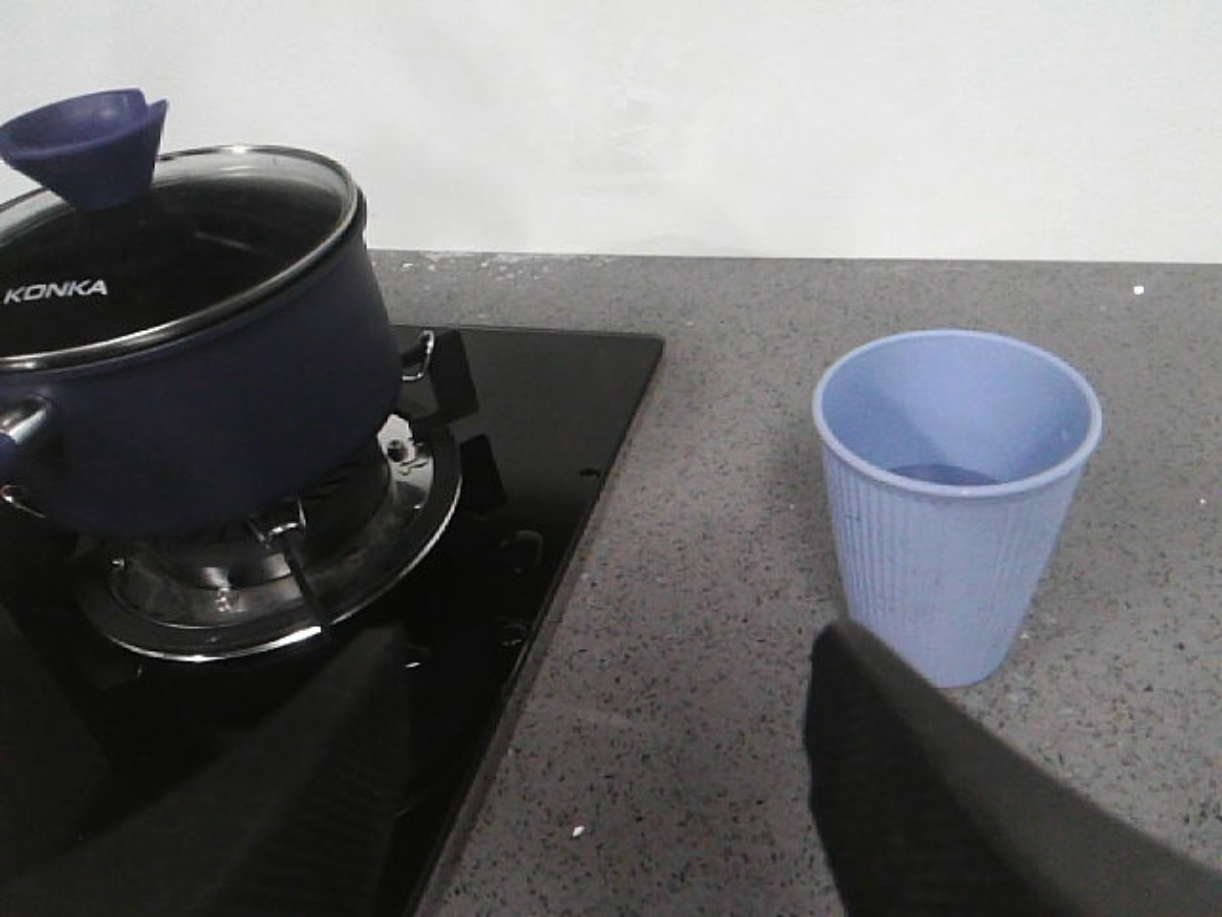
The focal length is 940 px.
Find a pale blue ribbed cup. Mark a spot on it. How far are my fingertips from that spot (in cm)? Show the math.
Where the fingertips would meet: pixel (629, 694), depth ≈ 11.7 cm
Pale blue ribbed cup: pixel (961, 434), depth ≈ 32.9 cm
Ahead = object depth - fingertip depth = 32.9 - 11.7 = 21.2 cm
Right of the fingertips ≈ 12.1 cm
Down from the fingertips ≈ -3.2 cm
Straight-line distance = √(ahead² + right² + down²) = √(21.2² + 12.1² + (-3.2)²) = 24.6 cm
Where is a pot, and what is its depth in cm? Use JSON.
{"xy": [201, 354], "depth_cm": 30.9}
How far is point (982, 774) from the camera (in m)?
0.079
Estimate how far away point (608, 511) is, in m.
0.430
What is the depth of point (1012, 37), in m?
0.480
